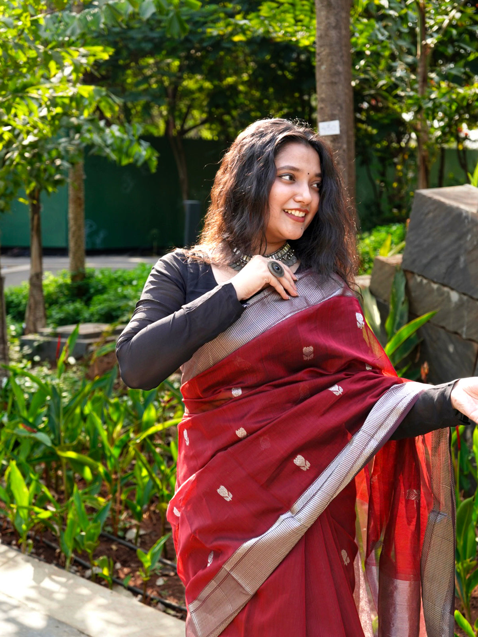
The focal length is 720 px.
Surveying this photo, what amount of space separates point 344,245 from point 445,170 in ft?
45.9

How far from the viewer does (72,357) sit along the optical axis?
5.39 metres

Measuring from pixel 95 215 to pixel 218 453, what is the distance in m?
15.2

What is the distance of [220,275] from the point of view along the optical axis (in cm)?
186

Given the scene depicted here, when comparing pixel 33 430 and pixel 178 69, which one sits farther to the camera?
pixel 178 69

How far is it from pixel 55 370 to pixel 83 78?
5.31 metres

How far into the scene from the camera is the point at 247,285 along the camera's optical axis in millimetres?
1673

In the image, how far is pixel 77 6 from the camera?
6.52m

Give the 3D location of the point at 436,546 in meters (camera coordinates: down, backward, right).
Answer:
(0.57, -1.78, 0.49)

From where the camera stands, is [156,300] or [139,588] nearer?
[156,300]

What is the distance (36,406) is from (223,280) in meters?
2.02

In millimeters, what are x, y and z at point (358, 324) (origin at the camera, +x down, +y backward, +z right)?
(15, -1815, 301)

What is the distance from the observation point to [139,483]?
3.08 meters

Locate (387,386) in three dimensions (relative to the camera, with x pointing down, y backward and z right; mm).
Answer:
(167, -1760, 363)

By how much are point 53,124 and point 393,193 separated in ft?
32.7

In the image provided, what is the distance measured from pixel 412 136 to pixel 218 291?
11.2m

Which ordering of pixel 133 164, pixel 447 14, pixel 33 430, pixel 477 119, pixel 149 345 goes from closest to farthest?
pixel 149 345, pixel 33 430, pixel 447 14, pixel 477 119, pixel 133 164

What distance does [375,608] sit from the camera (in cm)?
193

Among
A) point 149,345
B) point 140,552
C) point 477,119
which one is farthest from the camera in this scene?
point 477,119

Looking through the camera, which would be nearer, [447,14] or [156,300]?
[156,300]

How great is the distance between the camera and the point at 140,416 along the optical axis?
3670mm

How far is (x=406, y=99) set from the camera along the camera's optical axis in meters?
6.49

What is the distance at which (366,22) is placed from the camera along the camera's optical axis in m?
6.10
